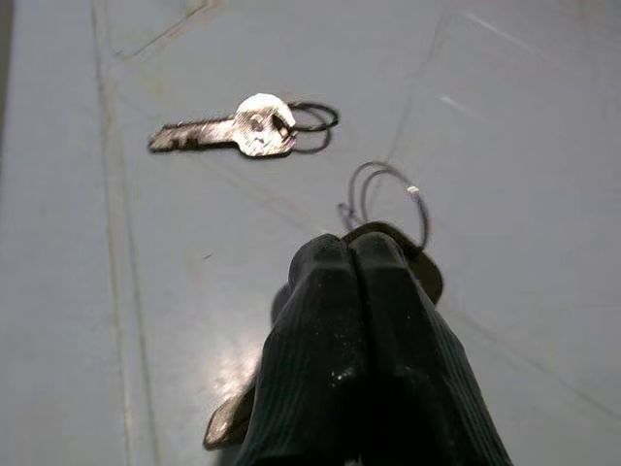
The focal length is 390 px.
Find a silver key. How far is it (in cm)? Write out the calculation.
Location: (262, 125)
Edge pixels: (167, 125), (294, 125)
Span in the image = 294 - 167 = 127 px
True span ~ 4.5 cm
Depth = focal length * true span / span in the image = 390 * 4.5 / 127 = 13.8 cm
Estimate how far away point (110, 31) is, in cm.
15.1
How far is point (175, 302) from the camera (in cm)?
10.8
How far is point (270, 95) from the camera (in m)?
0.151
